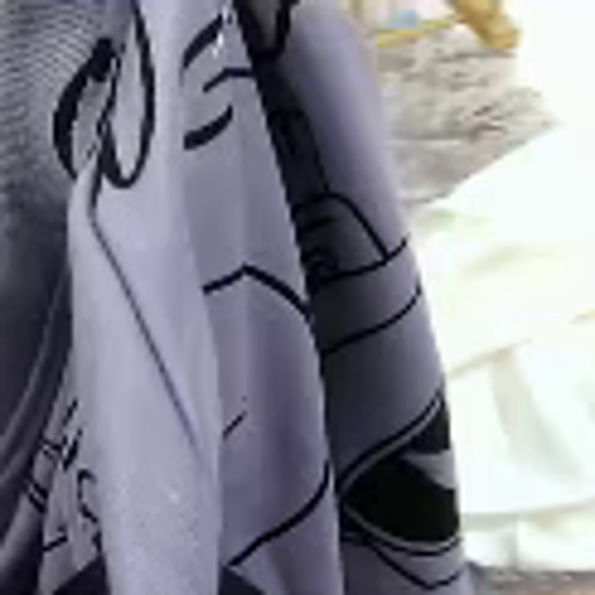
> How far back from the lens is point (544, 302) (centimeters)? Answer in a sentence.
In this image, the depth of point (544, 302) is roughly 53.7 centimeters.
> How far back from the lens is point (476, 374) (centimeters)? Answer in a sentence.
In this image, the depth of point (476, 374) is roughly 54.3 centimeters.
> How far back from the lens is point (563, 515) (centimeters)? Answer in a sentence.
In this image, the depth of point (563, 515) is roughly 50.6 centimeters.
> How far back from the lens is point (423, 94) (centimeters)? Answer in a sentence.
In this image, the depth of point (423, 94) is roughly 80.6 centimeters.
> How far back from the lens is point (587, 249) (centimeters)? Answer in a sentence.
In this image, the depth of point (587, 249) is roughly 54.7 centimeters.
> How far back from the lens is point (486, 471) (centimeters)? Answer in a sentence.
In this image, the depth of point (486, 471) is roughly 51.9 centimeters.
